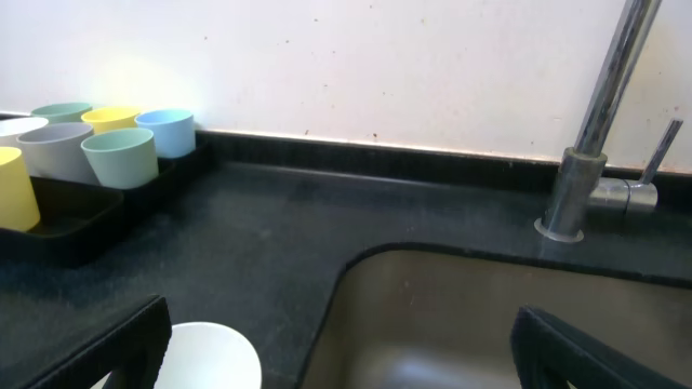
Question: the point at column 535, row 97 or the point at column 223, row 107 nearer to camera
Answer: The point at column 535, row 97

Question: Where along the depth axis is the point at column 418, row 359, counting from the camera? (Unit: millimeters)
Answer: 288 millimeters

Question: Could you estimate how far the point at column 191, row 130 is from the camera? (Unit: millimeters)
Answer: 509 millimeters

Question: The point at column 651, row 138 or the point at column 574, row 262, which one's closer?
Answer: The point at column 574, row 262

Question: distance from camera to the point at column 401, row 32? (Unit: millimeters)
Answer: 429 millimeters

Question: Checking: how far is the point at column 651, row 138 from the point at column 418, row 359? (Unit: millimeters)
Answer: 388 millimeters

